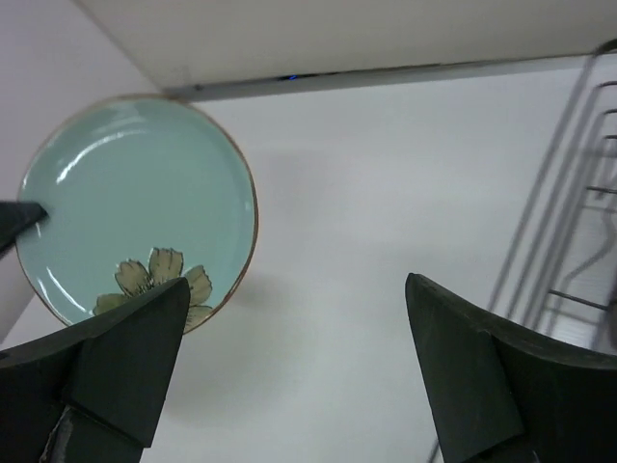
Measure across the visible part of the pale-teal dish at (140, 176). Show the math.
True span ≈ 17.1 cm
Opposite edges: (43, 205), (256, 218)
Span in the image = √((256 - 43)² + (218 - 205)²) = 213 px
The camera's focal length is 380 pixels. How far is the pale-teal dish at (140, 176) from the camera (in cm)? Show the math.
Distance = focal length × true span / span in the image = 380 × 17.1 / 213 = 30.5 cm
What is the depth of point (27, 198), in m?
0.295
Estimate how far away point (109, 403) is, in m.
0.090
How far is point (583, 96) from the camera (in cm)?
41.3
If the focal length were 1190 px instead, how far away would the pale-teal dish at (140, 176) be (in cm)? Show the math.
Distance = focal length × true span / span in the image = 1190 × 17.1 / 213 = 95.5 cm
